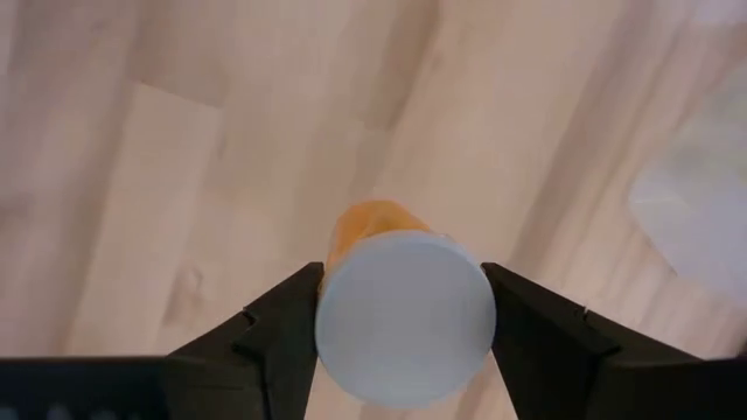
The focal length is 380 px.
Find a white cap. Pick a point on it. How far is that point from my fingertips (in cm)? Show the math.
Where the fingertips would meet: pixel (408, 276), depth ≈ 10.9 cm
White cap: pixel (405, 313), depth ≈ 8.5 cm
Forward = object depth - fingertip depth = 8.5 - 10.9 = -2.4 cm
Right of the fingertips ≈ -0.3 cm
Down from the fingertips ≈ 0.4 cm
Distance = sqrt(forward^2 + right^2 + down^2) = sqrt((-2.4)^2 + (-0.3)^2 + 0.4^2) = 2.5 cm
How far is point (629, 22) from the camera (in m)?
0.241
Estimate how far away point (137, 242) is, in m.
0.202
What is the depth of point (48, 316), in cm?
20.1
